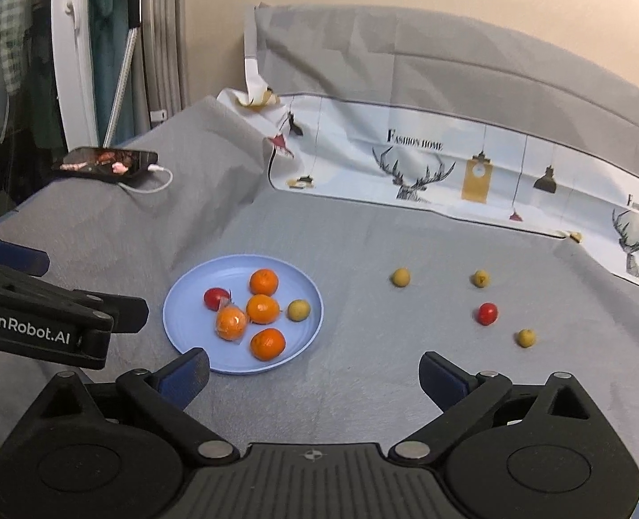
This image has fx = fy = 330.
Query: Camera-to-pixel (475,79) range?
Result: Roughly 59.2 cm from the viewpoint.
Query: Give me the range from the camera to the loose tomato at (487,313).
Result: It's 42.4 cm away.
